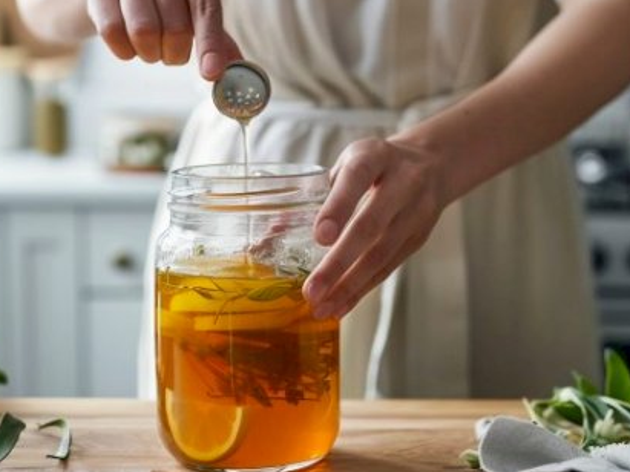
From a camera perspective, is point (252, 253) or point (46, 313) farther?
point (46, 313)

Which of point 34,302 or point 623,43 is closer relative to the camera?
point 623,43

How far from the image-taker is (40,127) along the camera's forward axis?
3323 millimetres

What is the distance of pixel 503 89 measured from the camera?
52.5 inches

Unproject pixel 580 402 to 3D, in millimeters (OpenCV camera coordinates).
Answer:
(215, 135, 1229)

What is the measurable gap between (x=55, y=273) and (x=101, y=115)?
767 millimetres

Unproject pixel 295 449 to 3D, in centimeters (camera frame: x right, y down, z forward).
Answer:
(-1, 15, 108)

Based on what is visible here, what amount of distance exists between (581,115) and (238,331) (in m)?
0.50

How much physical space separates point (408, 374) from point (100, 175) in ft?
4.78

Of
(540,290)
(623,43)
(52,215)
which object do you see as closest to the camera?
(623,43)

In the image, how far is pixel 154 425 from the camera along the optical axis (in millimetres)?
1242

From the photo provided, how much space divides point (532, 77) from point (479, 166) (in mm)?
124

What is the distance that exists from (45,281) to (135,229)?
0.64ft

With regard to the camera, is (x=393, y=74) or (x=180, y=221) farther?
(x=393, y=74)

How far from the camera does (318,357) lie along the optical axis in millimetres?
1079

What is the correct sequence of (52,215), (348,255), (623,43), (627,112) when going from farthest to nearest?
(627,112), (52,215), (623,43), (348,255)

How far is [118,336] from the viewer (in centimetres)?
283

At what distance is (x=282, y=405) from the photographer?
106 centimetres

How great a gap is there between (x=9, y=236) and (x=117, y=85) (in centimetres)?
78

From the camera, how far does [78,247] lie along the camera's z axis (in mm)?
2802

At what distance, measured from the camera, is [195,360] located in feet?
3.49

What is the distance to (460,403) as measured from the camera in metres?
1.34

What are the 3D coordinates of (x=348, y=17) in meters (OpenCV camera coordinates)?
(0.04, -0.23, 1.60)
